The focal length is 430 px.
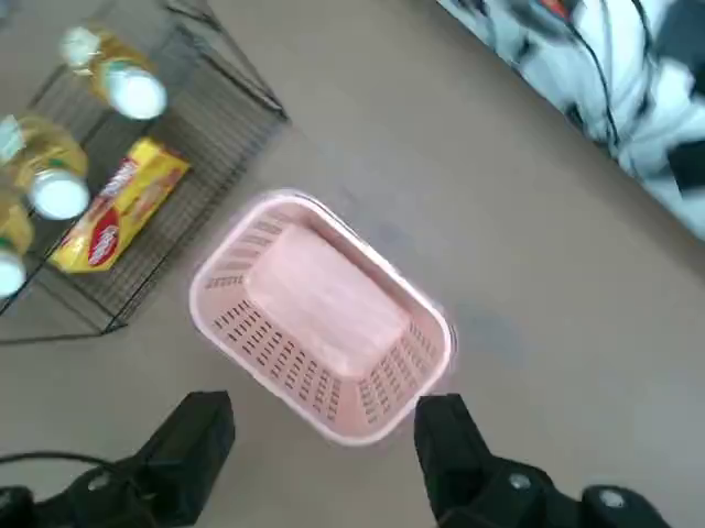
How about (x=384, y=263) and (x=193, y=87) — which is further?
(x=193, y=87)

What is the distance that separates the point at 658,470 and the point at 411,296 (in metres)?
0.550

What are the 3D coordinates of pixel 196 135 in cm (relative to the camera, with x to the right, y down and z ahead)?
(-23.4, -19.6, 62.5)

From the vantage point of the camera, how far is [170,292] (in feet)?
2.095

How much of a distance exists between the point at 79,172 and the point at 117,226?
6.45 inches

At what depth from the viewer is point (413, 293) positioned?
481 millimetres

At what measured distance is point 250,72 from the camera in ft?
2.039

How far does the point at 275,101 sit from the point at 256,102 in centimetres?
3.0

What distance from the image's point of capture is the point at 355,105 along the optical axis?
2.064 feet

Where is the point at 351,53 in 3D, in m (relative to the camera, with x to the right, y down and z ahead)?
(-0.006, -0.317, 0.624)

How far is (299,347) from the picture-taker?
24.87 inches

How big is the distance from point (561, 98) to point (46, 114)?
2.485ft

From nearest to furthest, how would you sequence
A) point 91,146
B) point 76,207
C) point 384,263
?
point 76,207 < point 384,263 < point 91,146

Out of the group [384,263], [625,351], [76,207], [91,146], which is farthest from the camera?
[625,351]

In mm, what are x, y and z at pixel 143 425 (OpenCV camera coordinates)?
(-326, 241, 649)

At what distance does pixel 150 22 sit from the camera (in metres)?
0.610

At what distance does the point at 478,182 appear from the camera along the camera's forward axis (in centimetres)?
64.2

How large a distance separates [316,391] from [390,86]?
44.9 centimetres

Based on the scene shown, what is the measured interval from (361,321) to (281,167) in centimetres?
26.0

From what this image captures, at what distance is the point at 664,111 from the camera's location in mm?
596

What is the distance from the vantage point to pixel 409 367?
551mm

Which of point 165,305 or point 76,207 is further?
point 165,305

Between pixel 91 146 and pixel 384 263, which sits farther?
pixel 91 146
